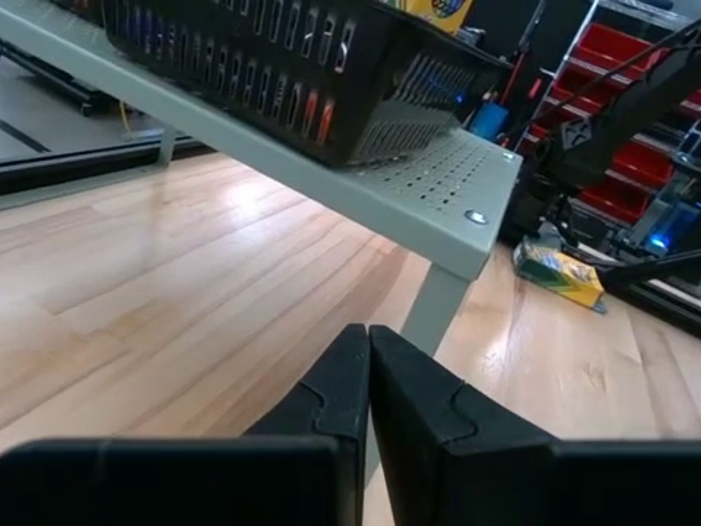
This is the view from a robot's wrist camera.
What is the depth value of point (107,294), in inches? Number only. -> 11.7
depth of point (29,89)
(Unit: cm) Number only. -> 257.8
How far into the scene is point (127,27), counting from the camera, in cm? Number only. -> 19.0
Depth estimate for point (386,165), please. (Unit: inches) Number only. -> 8.0
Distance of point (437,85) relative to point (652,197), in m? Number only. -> 4.140
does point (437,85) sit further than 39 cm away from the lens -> No
